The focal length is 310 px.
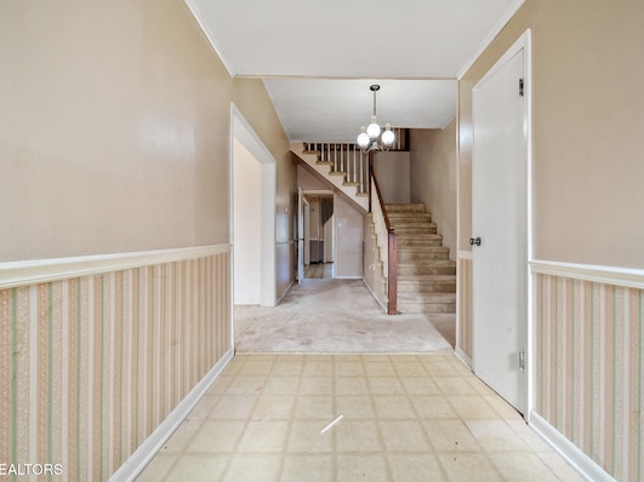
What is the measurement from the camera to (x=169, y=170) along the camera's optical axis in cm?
150

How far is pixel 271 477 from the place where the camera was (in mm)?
1263

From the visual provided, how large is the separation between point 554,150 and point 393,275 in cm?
248

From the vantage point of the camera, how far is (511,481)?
119cm

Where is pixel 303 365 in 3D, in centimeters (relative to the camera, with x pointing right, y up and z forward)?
(-12, -90, 230)

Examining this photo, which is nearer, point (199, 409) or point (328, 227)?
point (199, 409)

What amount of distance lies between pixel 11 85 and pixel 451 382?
238 cm

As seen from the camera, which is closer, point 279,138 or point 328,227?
point 279,138

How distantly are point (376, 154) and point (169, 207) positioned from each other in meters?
6.06

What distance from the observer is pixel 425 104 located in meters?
3.67

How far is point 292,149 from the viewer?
18.1ft

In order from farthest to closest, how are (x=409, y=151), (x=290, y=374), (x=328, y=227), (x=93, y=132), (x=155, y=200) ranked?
(x=328, y=227), (x=409, y=151), (x=290, y=374), (x=155, y=200), (x=93, y=132)

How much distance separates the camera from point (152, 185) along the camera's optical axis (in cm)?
136

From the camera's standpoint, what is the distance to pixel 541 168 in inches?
54.9

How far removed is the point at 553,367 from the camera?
1.35 m

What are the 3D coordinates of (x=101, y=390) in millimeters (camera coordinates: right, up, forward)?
(-742, -506, 1118)

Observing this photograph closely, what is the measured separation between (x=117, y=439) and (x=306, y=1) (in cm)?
212

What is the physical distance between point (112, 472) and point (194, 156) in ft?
4.69

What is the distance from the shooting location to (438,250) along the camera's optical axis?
4616mm

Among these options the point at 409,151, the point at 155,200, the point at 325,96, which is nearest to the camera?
the point at 155,200

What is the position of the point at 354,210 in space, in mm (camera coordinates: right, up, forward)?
(770, 706, 6954)

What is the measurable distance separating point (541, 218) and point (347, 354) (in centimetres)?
170

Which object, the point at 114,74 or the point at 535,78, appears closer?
the point at 114,74
